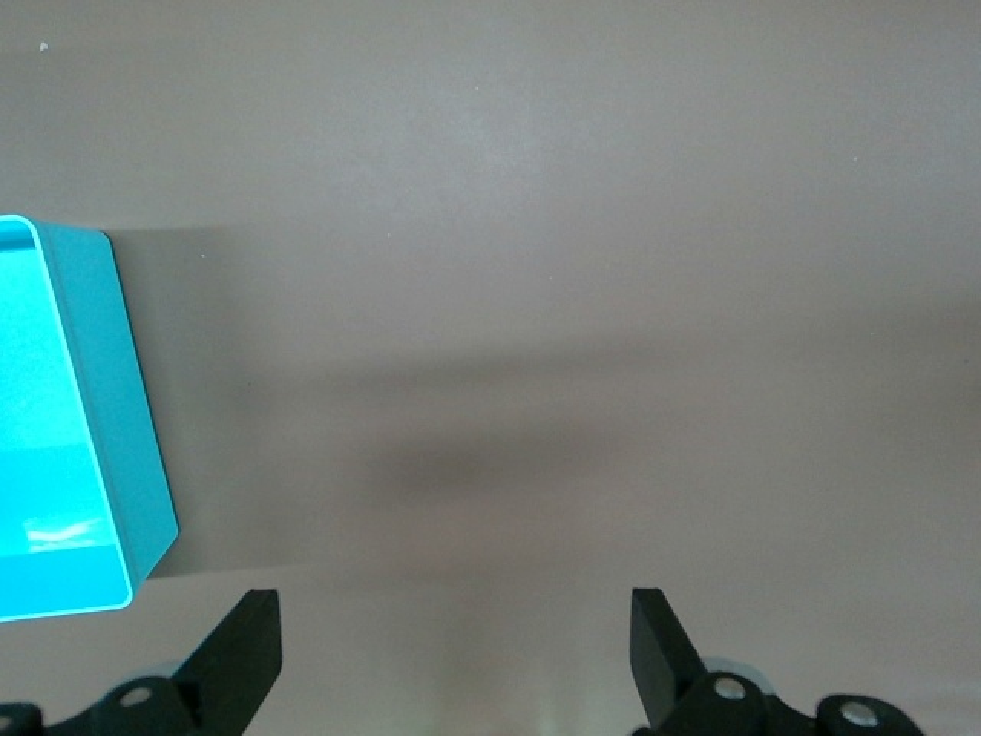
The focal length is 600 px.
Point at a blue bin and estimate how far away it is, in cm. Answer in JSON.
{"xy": [86, 509], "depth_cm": 57.7}
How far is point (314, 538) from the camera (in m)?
0.596
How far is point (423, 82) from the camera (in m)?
0.501
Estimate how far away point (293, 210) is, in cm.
52.2
